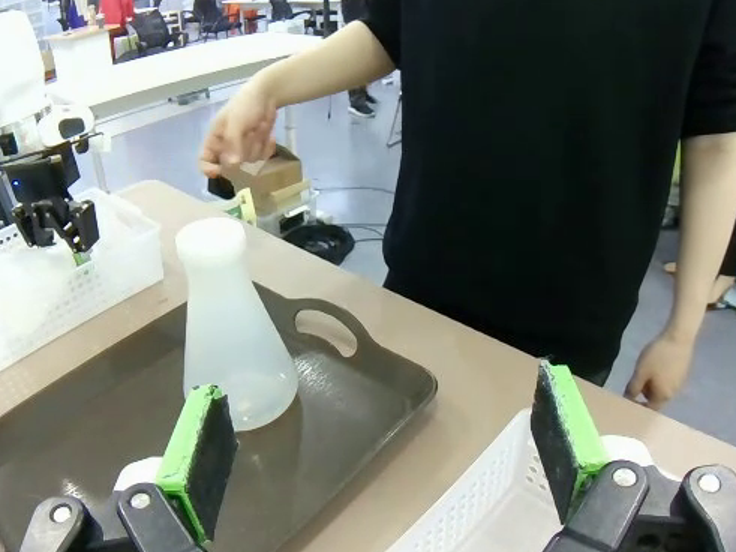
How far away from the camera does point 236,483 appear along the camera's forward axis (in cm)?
40.9

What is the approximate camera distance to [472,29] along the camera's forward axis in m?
0.452

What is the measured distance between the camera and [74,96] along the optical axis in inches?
65.47

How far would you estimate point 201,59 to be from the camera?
6.543ft

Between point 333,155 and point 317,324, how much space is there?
2897mm

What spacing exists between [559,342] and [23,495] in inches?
22.27

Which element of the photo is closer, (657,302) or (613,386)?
(613,386)

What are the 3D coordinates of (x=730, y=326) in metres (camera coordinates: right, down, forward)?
(1.280, 0.185, 1.618)

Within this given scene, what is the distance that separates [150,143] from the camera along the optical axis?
3802mm

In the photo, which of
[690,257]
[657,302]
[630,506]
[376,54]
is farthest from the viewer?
[657,302]

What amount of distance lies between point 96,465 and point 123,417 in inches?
2.35

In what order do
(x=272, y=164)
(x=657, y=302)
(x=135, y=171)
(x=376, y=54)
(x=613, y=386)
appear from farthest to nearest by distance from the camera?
1. (x=135, y=171)
2. (x=272, y=164)
3. (x=657, y=302)
4. (x=613, y=386)
5. (x=376, y=54)

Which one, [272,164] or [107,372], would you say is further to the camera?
[272,164]

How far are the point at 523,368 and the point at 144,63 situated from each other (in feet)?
7.017

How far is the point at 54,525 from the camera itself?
0.080 m

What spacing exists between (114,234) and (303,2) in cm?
534.1

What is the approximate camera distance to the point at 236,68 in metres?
1.834

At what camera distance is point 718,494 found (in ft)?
0.254

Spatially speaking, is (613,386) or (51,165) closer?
(51,165)

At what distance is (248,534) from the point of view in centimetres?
36.9

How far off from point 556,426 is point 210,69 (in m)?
1.980

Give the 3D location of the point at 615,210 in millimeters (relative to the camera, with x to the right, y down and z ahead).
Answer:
(235, -61, 478)

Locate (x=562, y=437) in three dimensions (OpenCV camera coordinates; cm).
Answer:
(4.1, 3.4, 10.7)
